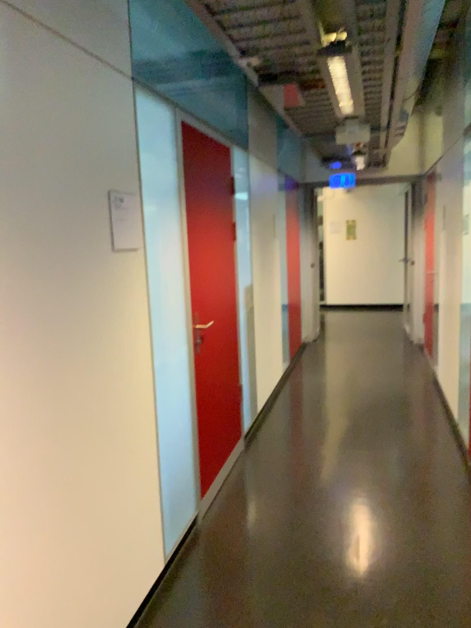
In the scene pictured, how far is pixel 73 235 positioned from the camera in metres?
1.65

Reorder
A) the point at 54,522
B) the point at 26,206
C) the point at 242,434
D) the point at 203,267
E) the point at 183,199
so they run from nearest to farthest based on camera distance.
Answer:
the point at 26,206 → the point at 54,522 → the point at 183,199 → the point at 203,267 → the point at 242,434

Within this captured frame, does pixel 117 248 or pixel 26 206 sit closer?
pixel 26 206

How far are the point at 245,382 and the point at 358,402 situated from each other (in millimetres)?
1333

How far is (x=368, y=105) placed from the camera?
3.32 meters

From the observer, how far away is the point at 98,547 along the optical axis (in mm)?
1802

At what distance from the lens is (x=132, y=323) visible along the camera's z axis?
207 centimetres

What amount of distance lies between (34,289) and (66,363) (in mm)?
273

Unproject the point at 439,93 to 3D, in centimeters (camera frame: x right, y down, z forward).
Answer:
(176, -184, 452)

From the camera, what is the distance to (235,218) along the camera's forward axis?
3621 millimetres

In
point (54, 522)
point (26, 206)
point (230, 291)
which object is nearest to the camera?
point (26, 206)

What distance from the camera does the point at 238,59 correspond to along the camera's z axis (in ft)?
7.81

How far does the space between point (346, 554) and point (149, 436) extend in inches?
43.8

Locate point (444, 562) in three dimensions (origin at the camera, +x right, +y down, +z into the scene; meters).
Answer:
(0.97, 1.17, 2.42)

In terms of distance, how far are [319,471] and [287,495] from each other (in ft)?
1.24

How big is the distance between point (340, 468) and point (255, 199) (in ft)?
6.90

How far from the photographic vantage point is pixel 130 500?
2.04 meters

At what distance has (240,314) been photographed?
12.3 ft

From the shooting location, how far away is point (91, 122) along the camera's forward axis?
5.77ft

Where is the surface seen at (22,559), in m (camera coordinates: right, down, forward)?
(-0.57, 0.68, 1.41)

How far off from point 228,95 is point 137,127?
1.90m

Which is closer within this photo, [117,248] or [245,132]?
[117,248]
